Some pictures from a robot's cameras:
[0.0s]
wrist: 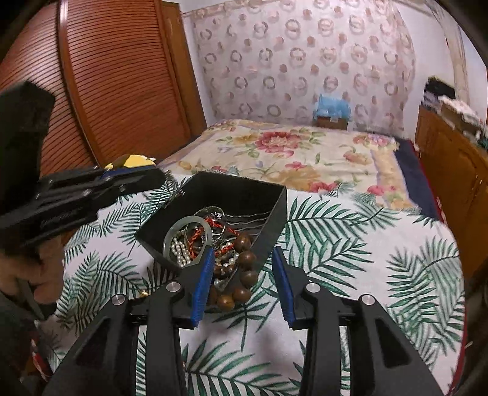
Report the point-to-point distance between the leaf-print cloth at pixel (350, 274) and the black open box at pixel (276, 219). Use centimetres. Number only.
10.1
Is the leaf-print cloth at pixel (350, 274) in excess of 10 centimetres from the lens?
Yes.
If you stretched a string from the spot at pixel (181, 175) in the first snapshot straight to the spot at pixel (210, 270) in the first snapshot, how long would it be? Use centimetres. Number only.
30.6
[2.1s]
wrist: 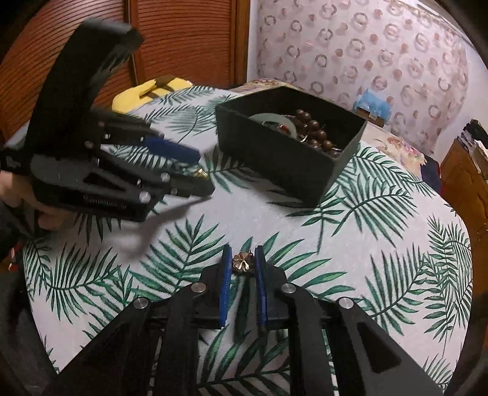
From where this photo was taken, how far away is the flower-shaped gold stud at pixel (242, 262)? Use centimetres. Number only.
12.8
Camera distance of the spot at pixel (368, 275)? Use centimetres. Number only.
12.0
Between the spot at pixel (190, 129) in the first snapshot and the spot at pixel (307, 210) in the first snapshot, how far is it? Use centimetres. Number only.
130.2
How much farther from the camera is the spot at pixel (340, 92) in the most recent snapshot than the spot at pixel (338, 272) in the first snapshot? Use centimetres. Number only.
131.7
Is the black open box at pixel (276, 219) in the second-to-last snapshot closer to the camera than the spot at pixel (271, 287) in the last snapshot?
No.
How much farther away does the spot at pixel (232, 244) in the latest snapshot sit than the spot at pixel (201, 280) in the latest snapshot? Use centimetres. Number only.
5.2
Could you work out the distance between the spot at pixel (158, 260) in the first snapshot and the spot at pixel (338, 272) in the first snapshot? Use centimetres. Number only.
20.0
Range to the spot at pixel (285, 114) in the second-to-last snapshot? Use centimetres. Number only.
182.2
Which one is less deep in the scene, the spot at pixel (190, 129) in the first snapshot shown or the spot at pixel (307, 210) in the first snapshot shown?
spot at pixel (307, 210) in the first snapshot shown
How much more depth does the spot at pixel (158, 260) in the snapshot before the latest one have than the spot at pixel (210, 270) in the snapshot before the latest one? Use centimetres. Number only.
9.5
